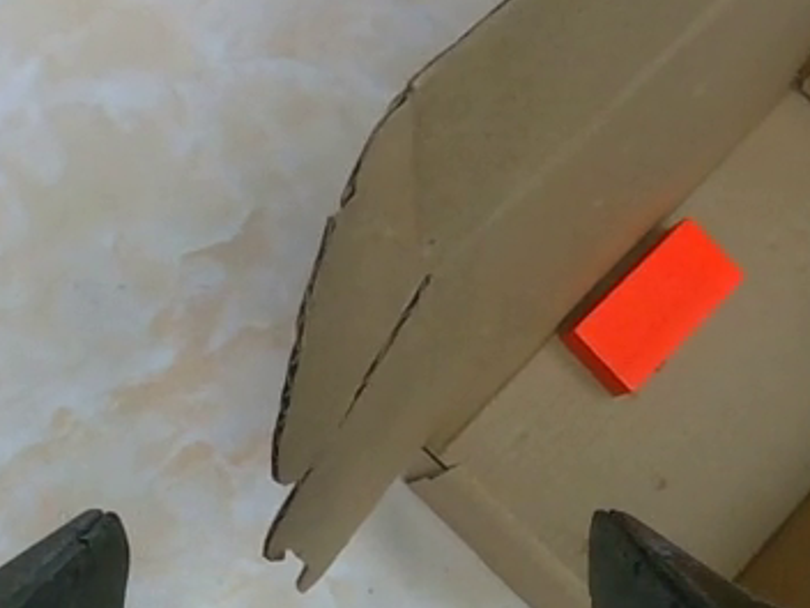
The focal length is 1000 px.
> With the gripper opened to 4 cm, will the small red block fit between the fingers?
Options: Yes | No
Yes
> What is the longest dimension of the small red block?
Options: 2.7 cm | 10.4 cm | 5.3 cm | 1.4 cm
5.3 cm
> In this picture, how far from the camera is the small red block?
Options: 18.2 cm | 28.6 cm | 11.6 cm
28.6 cm
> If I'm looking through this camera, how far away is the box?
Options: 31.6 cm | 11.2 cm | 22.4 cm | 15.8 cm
31.6 cm
